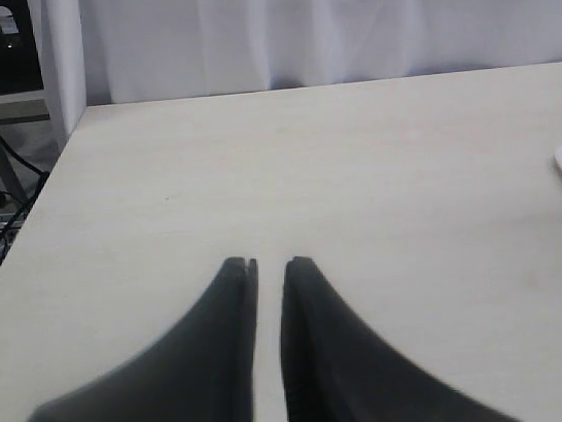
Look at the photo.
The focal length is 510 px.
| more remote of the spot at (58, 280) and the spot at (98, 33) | The spot at (98, 33) |
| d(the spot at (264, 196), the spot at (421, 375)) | 40.2 cm |
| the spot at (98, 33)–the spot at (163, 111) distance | 11.6 cm |
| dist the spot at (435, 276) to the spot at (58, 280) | 28.5 cm |
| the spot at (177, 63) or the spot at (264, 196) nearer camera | The spot at (264, 196) |
